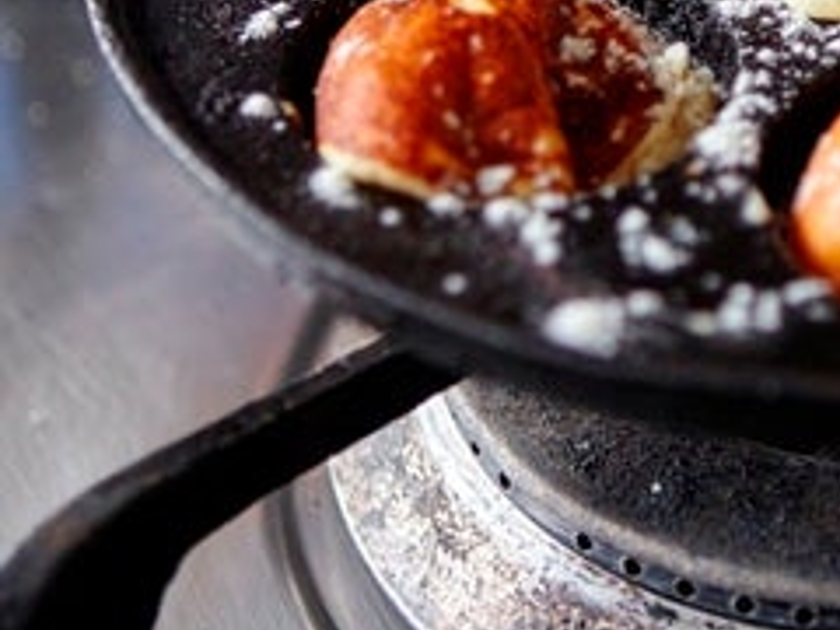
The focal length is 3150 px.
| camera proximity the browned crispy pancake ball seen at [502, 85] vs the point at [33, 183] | browned crispy pancake ball seen at [502, 85] |
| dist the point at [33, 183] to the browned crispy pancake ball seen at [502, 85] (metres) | 0.16 |
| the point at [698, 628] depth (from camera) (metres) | 0.39 |
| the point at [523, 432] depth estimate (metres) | 0.41 |
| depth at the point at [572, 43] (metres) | 0.37 |
